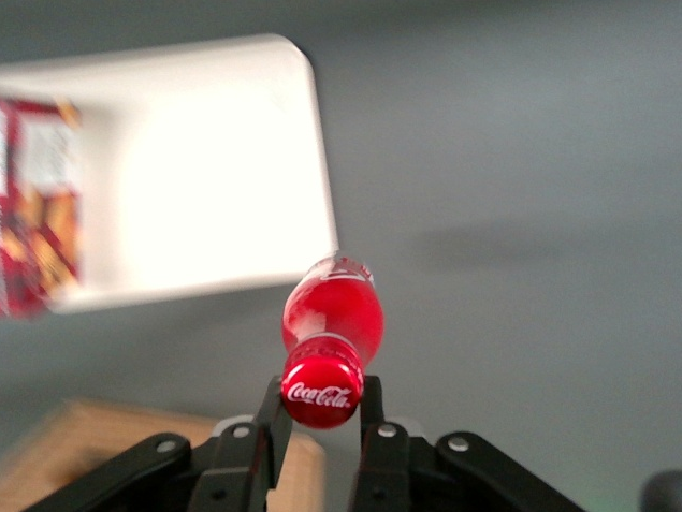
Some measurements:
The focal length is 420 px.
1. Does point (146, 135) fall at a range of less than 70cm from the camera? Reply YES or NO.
YES
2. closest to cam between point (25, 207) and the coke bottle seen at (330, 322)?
The coke bottle seen at (330, 322)
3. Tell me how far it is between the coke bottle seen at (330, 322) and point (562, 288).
Around 44cm
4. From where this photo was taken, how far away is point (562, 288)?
Around 51cm
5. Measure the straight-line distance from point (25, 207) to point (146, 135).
Around 14cm
